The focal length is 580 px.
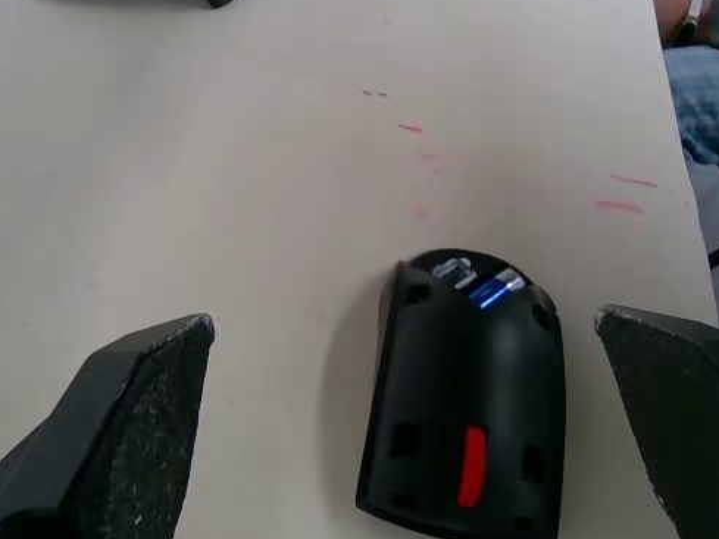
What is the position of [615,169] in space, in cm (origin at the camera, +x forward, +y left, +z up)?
(27.0, -12.0, 4.7)

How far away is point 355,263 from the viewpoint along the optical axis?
0.728ft

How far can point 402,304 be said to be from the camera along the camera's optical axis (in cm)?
18.2

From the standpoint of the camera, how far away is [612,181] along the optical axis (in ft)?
0.868

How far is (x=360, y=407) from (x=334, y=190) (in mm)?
97

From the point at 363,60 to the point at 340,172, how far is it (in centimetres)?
8.6

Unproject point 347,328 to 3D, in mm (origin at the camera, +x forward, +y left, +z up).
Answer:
(204, 4, -21)

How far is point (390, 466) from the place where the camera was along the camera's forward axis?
15.3cm

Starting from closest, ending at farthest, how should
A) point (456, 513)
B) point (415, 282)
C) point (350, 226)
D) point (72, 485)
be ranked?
point (72, 485)
point (456, 513)
point (415, 282)
point (350, 226)

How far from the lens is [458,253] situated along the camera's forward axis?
20.5cm

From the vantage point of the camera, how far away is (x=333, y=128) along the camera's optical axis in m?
0.267

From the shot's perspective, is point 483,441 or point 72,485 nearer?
point 72,485

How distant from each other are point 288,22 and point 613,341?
10.88 inches

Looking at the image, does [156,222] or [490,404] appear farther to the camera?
[156,222]

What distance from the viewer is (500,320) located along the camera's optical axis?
0.580 ft

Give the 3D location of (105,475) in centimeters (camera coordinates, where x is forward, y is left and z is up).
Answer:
(6.1, 2.7, -2.2)

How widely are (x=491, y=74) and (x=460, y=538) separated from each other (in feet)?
0.786

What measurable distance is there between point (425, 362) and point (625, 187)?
0.509 ft

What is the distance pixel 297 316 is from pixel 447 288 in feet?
0.182

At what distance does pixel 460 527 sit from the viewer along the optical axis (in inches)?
5.71

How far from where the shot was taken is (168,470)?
3.02 inches

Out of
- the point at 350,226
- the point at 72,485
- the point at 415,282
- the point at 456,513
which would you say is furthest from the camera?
the point at 350,226

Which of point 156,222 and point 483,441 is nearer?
point 483,441
